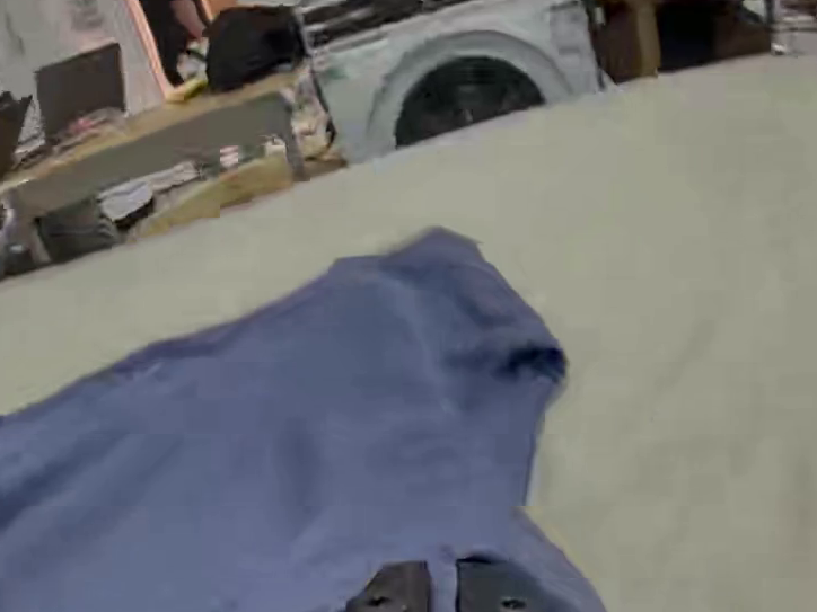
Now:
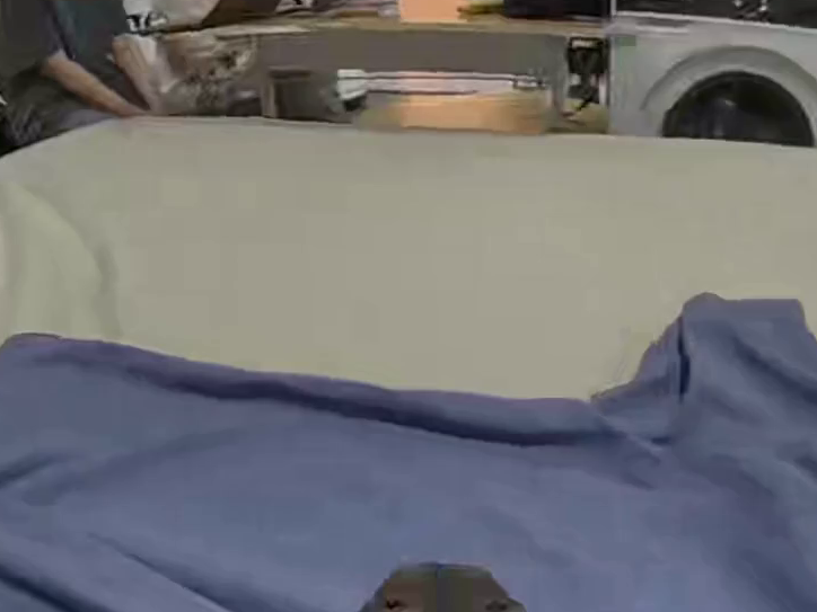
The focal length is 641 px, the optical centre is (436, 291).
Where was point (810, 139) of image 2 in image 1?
[538, 97]
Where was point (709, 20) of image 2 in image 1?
[404, 23]
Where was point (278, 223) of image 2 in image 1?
[24, 384]
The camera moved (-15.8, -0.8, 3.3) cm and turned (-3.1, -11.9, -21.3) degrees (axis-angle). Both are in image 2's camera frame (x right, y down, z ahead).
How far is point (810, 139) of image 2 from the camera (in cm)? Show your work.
Match in image 1: (538, 97)
Lens distortion: too large to triangulate
Depth by eye ≈ 121.1 cm
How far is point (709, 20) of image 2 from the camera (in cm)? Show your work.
Match in image 1: (404, 23)
Lens distortion: too large to triangulate
Depth by eye ≈ 116.8 cm
